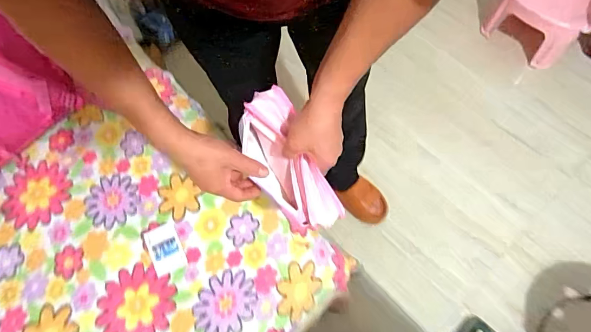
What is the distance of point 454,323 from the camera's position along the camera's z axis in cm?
103.0

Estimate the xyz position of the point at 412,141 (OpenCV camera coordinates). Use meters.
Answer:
(0.419, -0.087, 1.332)

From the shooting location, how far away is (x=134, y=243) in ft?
2.268

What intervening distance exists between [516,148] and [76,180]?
1.349 meters

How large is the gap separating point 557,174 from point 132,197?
1.328 m

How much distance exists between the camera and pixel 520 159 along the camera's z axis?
1.295 m

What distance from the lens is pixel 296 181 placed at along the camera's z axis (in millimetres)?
492

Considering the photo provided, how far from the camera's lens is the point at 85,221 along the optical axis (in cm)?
70.9

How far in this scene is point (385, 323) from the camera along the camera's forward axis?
0.977 meters

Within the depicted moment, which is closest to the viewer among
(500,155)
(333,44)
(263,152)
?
(333,44)

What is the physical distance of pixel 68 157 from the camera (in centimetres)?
75.9

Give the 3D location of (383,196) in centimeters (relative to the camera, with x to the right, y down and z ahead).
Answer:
(27.5, 9.5, 115.2)

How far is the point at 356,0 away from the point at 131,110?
0.260m

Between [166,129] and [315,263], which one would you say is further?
[315,263]

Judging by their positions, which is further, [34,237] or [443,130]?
[443,130]

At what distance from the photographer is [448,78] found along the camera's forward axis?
1.403 metres

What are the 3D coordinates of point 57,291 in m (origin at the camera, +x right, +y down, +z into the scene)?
(-0.419, 0.221, 0.652)

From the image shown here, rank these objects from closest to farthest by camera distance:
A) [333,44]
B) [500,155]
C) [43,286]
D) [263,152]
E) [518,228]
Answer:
[333,44]
[263,152]
[43,286]
[518,228]
[500,155]

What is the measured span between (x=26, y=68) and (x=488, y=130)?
1372 millimetres

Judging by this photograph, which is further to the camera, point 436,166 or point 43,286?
point 436,166

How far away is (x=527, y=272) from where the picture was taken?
107.4 centimetres

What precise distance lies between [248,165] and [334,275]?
0.344 meters

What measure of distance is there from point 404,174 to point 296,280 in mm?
726
